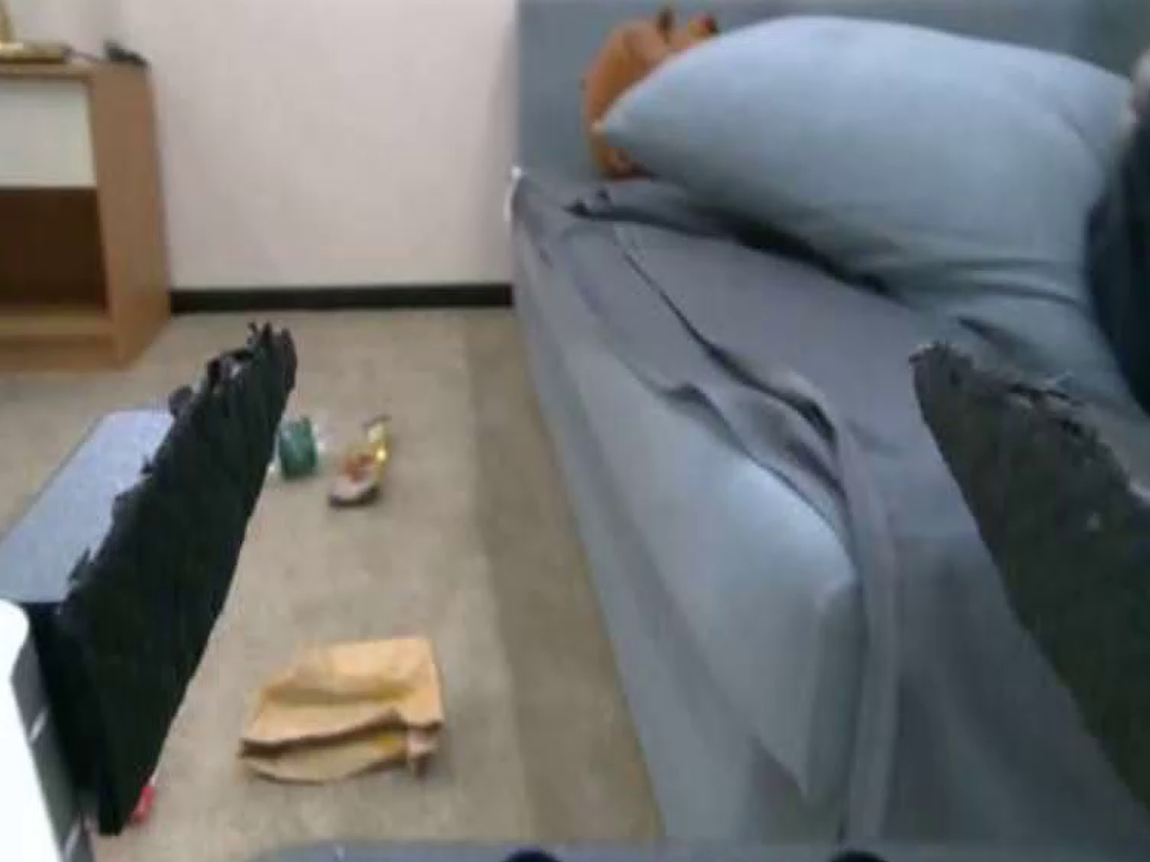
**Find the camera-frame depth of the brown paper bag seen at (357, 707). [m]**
Roughly 0.688 m.

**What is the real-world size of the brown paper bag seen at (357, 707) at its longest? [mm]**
I'd guess 175 mm.

